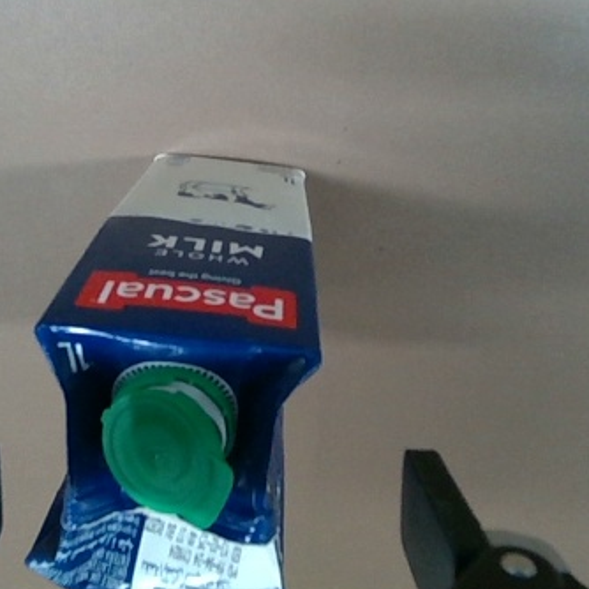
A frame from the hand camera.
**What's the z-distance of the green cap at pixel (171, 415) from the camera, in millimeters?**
151 mm

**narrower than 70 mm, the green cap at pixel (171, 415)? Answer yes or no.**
Yes

